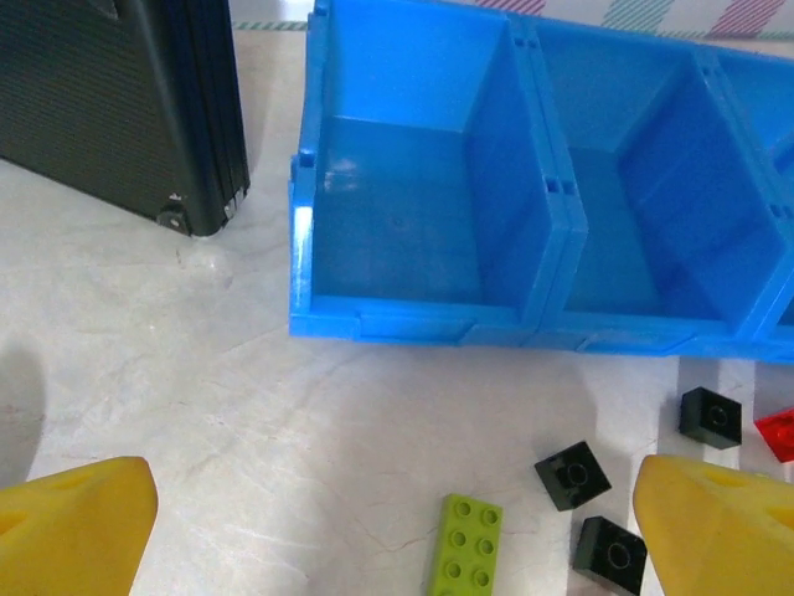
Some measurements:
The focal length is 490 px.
With the picture turned half a revolution, where would the green brick at column 465, row 546 lie relative to the gripper, left or right?
Left
Which direction, left or right, would you tug the dark case at column 125, row 101 to get it farther from the middle of the image?
Left
